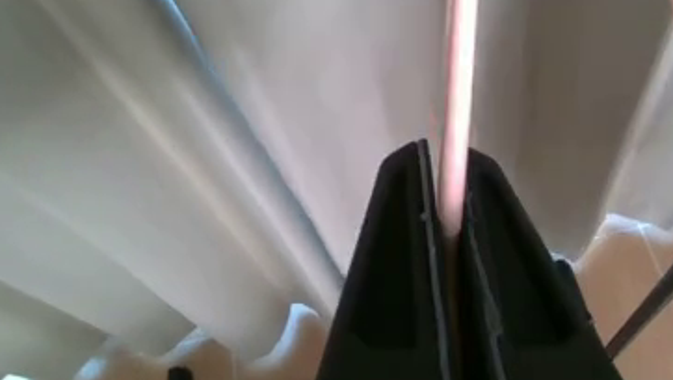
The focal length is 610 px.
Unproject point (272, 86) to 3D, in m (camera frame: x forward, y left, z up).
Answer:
(0.537, 0.054, 0.090)

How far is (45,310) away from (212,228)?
14.77 inches

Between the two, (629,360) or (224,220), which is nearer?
(224,220)

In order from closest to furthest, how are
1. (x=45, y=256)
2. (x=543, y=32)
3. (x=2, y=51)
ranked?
(x=2, y=51) < (x=543, y=32) < (x=45, y=256)

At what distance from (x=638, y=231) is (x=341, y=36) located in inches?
33.23

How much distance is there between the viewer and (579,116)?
2.343 ft

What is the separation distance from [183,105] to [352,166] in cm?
23.3

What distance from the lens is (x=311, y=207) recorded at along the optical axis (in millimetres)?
690

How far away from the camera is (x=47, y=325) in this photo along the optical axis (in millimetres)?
1054

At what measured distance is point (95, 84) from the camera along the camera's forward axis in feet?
1.83

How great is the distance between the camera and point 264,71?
522 millimetres

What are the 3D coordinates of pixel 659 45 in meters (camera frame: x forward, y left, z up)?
(0.552, -0.311, 0.139)

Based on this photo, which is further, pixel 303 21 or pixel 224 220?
pixel 224 220

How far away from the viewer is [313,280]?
88.3 centimetres

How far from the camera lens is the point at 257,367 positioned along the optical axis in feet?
3.87

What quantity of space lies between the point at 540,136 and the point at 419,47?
0.955 feet

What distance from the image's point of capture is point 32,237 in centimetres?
74.8

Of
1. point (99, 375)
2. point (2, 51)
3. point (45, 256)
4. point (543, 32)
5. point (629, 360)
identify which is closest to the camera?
point (2, 51)

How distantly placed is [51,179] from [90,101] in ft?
0.34

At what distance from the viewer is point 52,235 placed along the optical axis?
0.76 meters

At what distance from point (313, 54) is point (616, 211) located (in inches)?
31.95

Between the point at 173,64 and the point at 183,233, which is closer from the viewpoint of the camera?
the point at 173,64

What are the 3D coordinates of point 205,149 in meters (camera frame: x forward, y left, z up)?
(0.596, 0.123, 0.038)
